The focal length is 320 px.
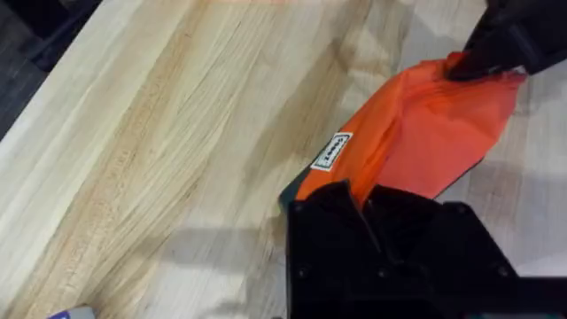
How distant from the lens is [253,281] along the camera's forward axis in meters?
0.259

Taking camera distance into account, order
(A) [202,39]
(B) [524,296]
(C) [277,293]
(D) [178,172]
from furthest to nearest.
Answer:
(A) [202,39], (D) [178,172], (C) [277,293], (B) [524,296]

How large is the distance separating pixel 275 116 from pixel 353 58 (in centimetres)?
10.6

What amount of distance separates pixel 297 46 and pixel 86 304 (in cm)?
29.6

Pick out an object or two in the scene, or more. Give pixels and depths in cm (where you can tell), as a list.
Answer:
- white label (332, 151)
- bag (416, 143): 22.8 cm

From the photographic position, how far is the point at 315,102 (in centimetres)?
31.4

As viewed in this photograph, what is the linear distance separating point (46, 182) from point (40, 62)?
45.90 inches

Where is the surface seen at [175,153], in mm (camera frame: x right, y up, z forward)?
(-95, 8, 290)

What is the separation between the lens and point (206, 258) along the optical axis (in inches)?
10.36

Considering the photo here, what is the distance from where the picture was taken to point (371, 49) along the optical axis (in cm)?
33.7

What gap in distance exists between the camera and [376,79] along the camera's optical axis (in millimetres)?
325

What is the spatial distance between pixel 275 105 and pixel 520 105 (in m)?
0.246

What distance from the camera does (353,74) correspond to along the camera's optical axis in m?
0.326

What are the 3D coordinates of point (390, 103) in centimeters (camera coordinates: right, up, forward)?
(7.1, 3.9, 21.1)

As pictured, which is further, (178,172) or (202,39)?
(202,39)

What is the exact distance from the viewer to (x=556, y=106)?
0.324 m

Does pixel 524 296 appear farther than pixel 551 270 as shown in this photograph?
No

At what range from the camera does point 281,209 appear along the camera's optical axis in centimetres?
27.9
